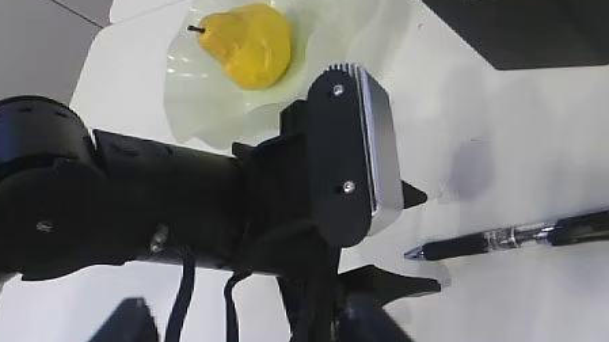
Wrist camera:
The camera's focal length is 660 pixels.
- the yellow pear at <247, 38> width estimate: 6.7 cm
- which nearer the black pen holder at <555, 14> vs the yellow pear at <247, 38>: the black pen holder
